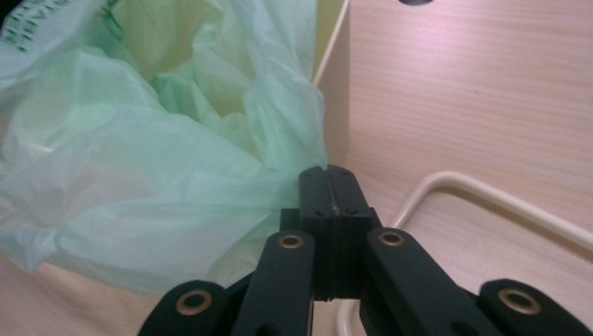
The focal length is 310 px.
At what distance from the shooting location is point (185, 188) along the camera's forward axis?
0.116m

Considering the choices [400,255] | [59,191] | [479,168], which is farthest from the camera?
[479,168]

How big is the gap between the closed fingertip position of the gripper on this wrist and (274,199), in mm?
19

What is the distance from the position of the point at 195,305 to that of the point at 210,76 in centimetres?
17.4

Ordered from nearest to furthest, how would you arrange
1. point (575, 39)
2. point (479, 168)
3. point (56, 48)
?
1. point (56, 48)
2. point (479, 168)
3. point (575, 39)

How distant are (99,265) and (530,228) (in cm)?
26.5

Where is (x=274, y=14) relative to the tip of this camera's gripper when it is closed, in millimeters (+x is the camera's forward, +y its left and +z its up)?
(9, 17, 68)

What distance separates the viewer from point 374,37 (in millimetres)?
351

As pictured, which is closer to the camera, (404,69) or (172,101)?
(172,101)

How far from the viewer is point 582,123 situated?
0.252 metres

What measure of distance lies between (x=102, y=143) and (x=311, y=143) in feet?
0.310

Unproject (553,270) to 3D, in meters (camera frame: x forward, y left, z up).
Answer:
(0.204, -0.173, -0.069)

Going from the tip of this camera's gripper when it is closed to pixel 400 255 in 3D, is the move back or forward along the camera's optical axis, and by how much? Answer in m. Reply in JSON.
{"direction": "back", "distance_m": 0.048}

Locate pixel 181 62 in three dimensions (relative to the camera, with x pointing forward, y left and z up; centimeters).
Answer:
(22.3, 8.5, 7.8)

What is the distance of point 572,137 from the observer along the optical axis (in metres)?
0.247

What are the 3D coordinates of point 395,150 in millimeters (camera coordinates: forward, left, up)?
(272, -88, 16)

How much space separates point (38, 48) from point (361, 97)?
25.2 cm

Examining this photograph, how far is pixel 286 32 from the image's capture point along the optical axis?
0.397 feet

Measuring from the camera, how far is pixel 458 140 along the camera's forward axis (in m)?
0.265

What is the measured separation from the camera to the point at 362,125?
0.292 metres

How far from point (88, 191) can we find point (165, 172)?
0.035m

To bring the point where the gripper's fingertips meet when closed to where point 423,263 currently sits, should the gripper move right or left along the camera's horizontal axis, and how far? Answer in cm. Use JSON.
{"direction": "right", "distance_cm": 1.7}

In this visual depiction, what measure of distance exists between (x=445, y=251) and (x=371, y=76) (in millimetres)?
189

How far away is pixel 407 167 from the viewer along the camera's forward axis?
261 millimetres

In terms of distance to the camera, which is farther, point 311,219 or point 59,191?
point 59,191

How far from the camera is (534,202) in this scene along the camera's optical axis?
0.747 feet

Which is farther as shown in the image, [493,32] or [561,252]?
[493,32]
